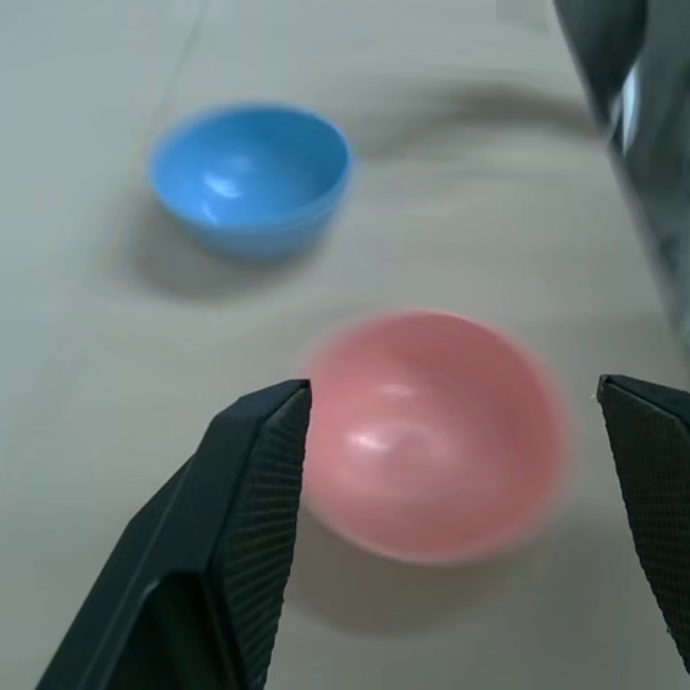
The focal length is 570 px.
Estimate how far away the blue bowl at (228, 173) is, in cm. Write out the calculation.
True size ≈ 12.5 cm
Edge pixels: (155, 159), (341, 196)
Size in pixels = sqrt((341 - 155)^2 + (196 - 159)^2) = 190 px
Depth = focal length * true size / size in pixels = 570 * 12.5 / 190 = 37.5 cm
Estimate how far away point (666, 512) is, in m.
0.08
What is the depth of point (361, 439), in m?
0.31
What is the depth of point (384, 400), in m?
0.32
